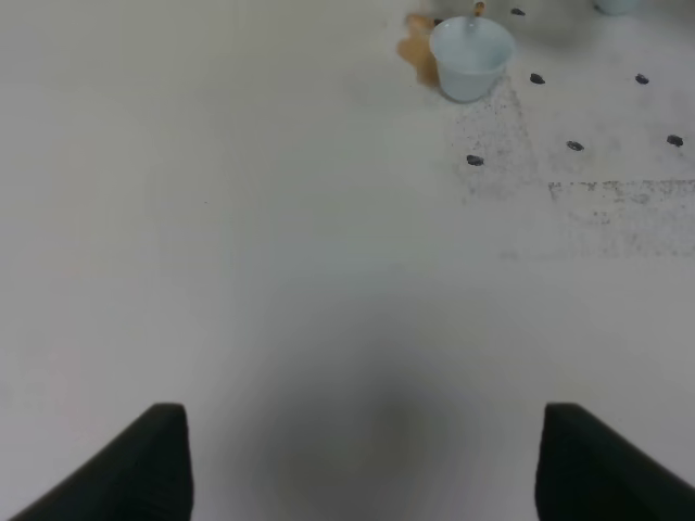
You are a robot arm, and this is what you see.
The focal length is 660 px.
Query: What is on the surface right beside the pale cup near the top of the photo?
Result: a tan-brown patch, like a spill
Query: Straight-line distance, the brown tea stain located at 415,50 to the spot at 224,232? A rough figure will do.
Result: Roughly 9 inches in a straight line.
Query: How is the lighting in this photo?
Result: The light is dim and greyish, with a soft dark shadow at the bottom between the gripper fingers.
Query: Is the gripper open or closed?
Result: open
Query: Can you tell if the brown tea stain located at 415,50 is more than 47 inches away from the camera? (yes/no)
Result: no
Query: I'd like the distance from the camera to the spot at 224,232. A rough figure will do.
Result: Close to 16 inches.
